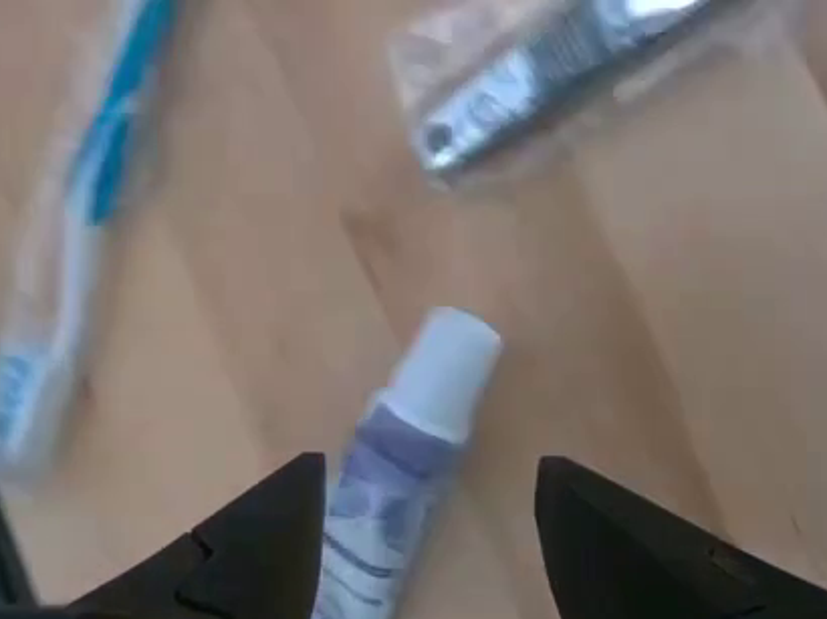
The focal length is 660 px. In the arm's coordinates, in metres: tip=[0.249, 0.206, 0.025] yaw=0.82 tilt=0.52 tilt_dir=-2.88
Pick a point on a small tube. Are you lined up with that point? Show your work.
Small tube: pixel (388, 501)
Where the gripper would land: (500, 440)
Error right in the picture ≈ -0.017 m
Error up in the picture ≈ -0.011 m
Picture right, in the arm's axes = (cos(yaw), sin(yaw)) = (cos(0.82), sin(0.82)) = (0.682, 0.731)
Picture up, in the arm's axes = (-sin(yaw), cos(yaw)) = (-0.731, 0.682)
Move = error right × picture right + error up × picture up = -0.017 × (0.682, 0.731) + (-0.011) × (-0.731, 0.682) = (-0.004, -0.020) m
New position = tip + move = (0.249, 0.206) + (-0.004, -0.020) = (0.245, 0.186) m
Distance to move = √((-0.004)² + (-0.020)²) = 0.02040 m
Lined up (within 0.02 m)? 0.02040 ≥ 0.02, so no
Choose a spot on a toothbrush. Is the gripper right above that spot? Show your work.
Toothbrush: pixel (111, 152)
Where the gripper would land: (500, 440)
Error right in the picture ≈ -0.100 m
Error up in the picture ≈ 0.066 m
Picture right, in the arm's axes = (cos(yaw), sin(yaw)) = (cos(0.82), sin(0.82)) = (0.682, 0.731)
Picture up, in the arm's axes = (-sin(yaw), cos(yaw)) = (-0.731, 0.682)
Move = error right × picture right + error up × picture up = -0.100 × (0.682, 0.731) + 0.066 × (-0.731, 0.682) = (-0.116, -0.028) m
New position = tip + move = (0.249, 0.206) + (-0.116, -0.028) = (0.133, 0.178) m
Distance to move = √((-0.116)² + (-0.028)²) = 0.119 m
Lined up (within 0.02 m)? 0.119 ≥ 0.02, so no
